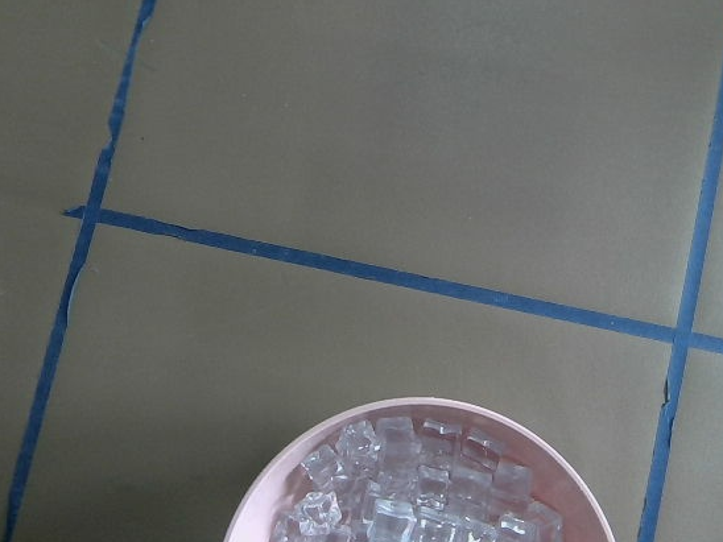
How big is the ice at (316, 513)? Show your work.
True size ~ 2.5 cm
Endpoints: (296, 513), (341, 513)
Apparent size = 341 - 296 = 45 px
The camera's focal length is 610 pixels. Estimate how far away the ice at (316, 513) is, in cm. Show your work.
Distance = focal length * true size / apparent size = 610 * 2.5 / 45 = 33.9 cm
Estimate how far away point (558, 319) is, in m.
0.406
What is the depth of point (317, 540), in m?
0.347
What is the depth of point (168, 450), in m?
0.402
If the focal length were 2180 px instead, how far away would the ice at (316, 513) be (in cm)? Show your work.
Distance = focal length * true size / apparent size = 2180 * 2.5 / 45 = 121.1 cm
